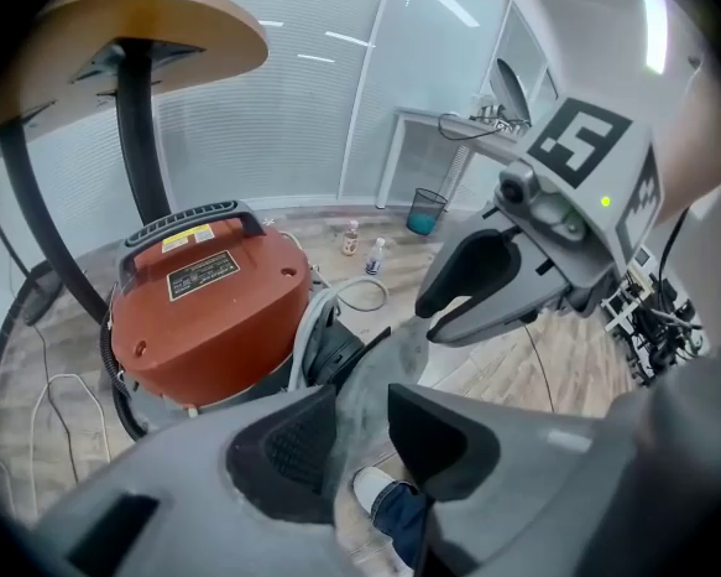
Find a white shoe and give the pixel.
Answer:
(370, 489)

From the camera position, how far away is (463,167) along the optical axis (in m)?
1.520

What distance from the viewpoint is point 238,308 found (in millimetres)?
109

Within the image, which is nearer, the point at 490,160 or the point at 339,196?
the point at 339,196

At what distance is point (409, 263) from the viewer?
3.255 ft

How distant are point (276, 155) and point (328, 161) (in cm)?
33.4

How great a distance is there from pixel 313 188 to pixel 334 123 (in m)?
0.445

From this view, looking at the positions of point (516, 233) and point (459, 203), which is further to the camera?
point (459, 203)

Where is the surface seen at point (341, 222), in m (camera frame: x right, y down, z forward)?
(-0.118, -0.423, 1.150)

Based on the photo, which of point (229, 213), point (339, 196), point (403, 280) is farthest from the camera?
point (339, 196)

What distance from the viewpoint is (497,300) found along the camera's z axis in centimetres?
10.3

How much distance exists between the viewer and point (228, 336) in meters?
0.098

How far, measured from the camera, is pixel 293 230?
3.200 ft

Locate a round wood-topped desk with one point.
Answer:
(127,30)

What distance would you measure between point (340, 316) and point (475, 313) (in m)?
0.573

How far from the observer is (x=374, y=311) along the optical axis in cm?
70.8

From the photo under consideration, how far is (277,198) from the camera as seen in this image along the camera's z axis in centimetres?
109.8

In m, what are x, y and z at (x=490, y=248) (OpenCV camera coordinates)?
(0.108, -0.034, 0.135)

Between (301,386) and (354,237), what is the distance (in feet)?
2.590
